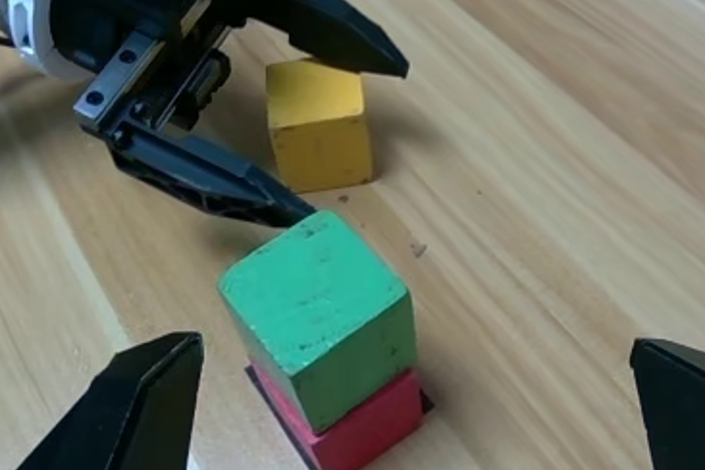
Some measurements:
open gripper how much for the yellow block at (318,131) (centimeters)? Probably around 3.8 centimeters.
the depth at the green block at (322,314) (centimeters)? Depth: 20.4 centimeters.
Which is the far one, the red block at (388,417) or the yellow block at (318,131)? That's the yellow block.
